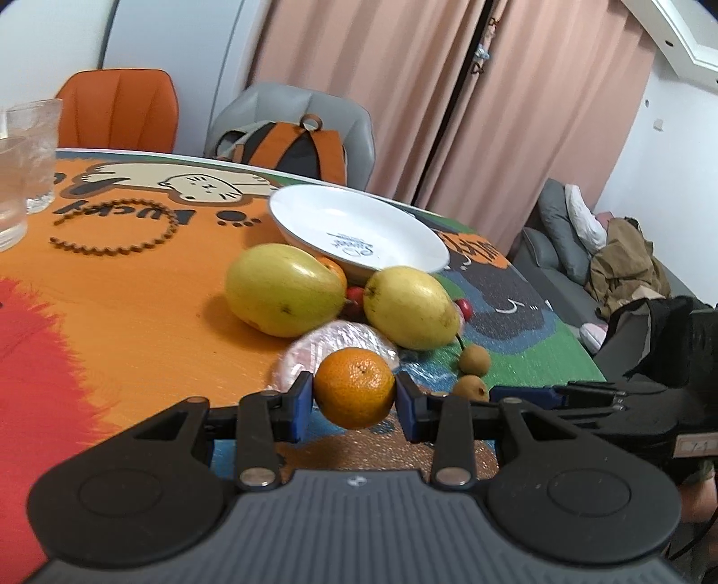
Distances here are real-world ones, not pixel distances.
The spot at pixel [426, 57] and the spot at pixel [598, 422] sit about 176.2 centimetres from each other.
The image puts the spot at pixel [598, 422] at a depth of 12.2 centimetres.
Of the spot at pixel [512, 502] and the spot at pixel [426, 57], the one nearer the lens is the spot at pixel [512, 502].
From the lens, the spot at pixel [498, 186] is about 178.9 centimetres away.
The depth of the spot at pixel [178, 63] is 79.6 centimetres.
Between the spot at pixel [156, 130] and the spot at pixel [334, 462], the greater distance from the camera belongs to the spot at pixel [156, 130].
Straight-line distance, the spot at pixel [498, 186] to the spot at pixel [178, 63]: 176.4 centimetres.
